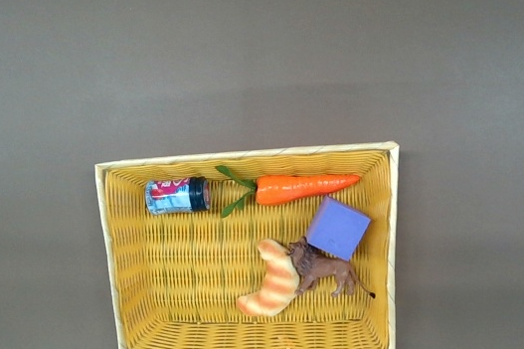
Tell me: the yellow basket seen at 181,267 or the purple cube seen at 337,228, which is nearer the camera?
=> purple cube
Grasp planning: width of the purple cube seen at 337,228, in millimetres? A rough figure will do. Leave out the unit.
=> 65
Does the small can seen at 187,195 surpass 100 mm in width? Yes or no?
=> no
